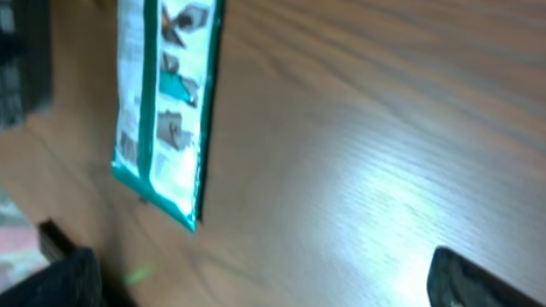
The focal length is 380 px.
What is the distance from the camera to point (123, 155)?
0.398m

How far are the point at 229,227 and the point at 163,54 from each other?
0.164 metres

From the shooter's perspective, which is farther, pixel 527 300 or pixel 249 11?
pixel 249 11

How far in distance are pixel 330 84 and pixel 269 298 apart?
0.648ft

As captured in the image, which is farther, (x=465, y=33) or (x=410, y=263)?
(x=410, y=263)

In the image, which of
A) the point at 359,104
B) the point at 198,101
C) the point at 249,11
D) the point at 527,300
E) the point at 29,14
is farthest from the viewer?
the point at 29,14

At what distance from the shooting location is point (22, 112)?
0.480 meters

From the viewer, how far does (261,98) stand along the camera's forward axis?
28.3cm

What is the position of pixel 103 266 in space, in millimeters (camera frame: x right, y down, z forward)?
(-245, 164, 538)

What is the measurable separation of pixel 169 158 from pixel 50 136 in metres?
0.297

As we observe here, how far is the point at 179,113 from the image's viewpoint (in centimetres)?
32.5

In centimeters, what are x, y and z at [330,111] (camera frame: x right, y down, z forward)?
(3.8, -2.8, 25.2)

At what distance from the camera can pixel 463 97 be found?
0.201 meters

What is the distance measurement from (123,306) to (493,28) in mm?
537

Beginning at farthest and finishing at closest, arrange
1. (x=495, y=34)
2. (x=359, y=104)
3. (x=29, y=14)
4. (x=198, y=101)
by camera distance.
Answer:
(x=29, y=14) > (x=198, y=101) > (x=359, y=104) > (x=495, y=34)

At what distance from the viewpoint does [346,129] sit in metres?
0.247

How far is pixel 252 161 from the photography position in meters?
0.305

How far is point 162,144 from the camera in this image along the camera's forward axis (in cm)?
35.0

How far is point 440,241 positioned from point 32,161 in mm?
626

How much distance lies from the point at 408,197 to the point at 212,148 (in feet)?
0.555

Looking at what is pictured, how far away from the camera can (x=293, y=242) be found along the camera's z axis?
0.300 metres

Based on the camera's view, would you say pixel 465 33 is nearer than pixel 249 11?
Yes

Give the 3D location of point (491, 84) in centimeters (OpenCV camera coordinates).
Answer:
(11.0, -3.5, 19.2)
